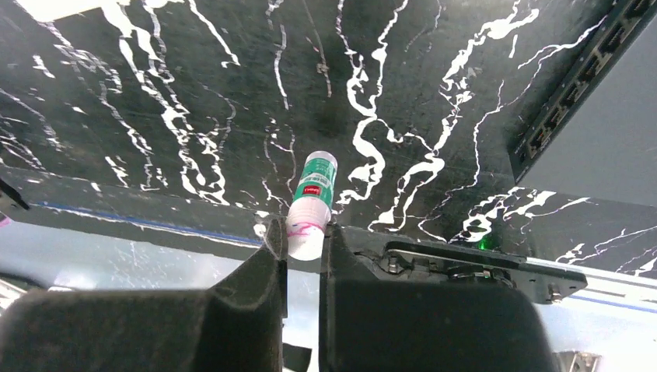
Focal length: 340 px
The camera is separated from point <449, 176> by 24.1 cm.
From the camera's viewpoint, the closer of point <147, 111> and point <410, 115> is point <410, 115>.
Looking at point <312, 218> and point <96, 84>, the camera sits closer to point <312, 218>.
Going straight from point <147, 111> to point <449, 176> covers 21.7 cm.
